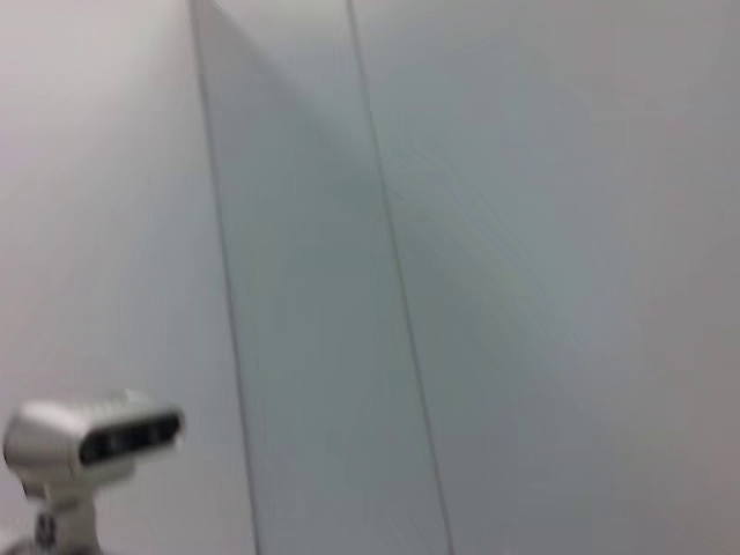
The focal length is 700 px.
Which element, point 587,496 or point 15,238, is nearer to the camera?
point 587,496

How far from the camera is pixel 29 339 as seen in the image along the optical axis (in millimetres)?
886

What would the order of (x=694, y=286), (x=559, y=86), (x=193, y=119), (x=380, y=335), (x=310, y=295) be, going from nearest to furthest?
(x=694, y=286), (x=559, y=86), (x=380, y=335), (x=310, y=295), (x=193, y=119)

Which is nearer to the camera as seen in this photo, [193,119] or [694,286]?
[694,286]

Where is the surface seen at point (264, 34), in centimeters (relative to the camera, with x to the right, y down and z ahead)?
(-16.1, -34.9, 100.1)

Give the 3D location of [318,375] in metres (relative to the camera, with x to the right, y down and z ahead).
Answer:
(-0.075, 0.121, 0.882)

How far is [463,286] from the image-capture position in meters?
0.69

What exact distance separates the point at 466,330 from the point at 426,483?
169 millimetres

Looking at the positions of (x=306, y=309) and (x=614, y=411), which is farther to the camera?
(x=306, y=309)

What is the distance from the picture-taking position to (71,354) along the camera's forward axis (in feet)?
2.99

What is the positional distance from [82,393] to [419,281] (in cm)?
47.6

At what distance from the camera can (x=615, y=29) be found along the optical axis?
1.892 ft

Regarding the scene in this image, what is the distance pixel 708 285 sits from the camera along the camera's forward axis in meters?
0.51

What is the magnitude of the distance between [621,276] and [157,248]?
690mm

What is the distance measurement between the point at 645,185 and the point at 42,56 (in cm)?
84.2

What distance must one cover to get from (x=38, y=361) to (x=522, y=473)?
2.016 ft

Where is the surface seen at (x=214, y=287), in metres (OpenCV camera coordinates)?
(-0.247, 0.012, 1.062)

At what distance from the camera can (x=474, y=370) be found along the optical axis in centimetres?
67.8

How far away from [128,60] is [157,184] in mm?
199

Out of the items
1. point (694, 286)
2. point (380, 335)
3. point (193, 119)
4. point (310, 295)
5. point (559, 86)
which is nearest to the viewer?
point (694, 286)

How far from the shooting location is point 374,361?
0.80 metres

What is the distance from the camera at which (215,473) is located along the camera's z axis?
98.4 centimetres

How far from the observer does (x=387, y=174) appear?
0.79m
